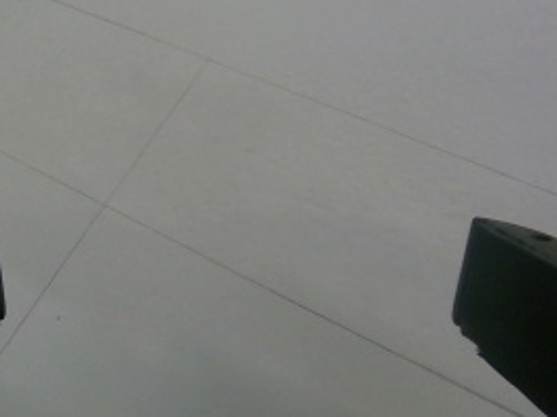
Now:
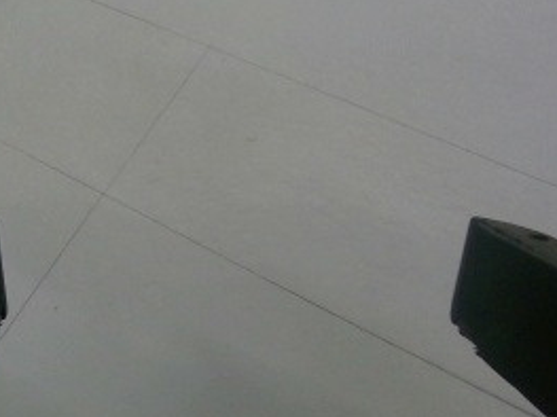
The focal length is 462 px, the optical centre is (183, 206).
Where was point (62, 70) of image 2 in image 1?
[63, 84]
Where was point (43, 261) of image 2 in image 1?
[45, 272]
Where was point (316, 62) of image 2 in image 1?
[313, 73]
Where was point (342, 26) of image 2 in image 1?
[338, 37]
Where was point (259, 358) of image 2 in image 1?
[259, 367]
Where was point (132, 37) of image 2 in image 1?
[132, 50]
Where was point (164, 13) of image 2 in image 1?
[163, 27]
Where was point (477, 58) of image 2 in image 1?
[472, 67]
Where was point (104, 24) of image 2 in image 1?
[105, 38]
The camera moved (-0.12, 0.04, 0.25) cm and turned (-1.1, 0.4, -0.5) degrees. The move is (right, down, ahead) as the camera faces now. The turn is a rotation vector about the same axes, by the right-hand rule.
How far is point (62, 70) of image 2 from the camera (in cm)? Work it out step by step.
Match in image 1: (63, 84)
Lens distortion: small
With the camera's turn undone = (63, 84) rotated by (1.1, -0.4, 0.5) degrees = (60, 73)
Parallax in y = 73 - 70 = 3 px, too small to triangulate
Estimated depth ~ 22.2 cm
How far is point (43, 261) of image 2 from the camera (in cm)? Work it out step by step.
Match in image 1: (45, 272)
Lens distortion: small
With the camera's turn undone = (45, 272) rotated by (1.1, -0.4, 0.5) degrees = (41, 262)
Parallax in x = 41 - 43 = -2 px, too small to triangulate
Estimated depth ~ 18.1 cm
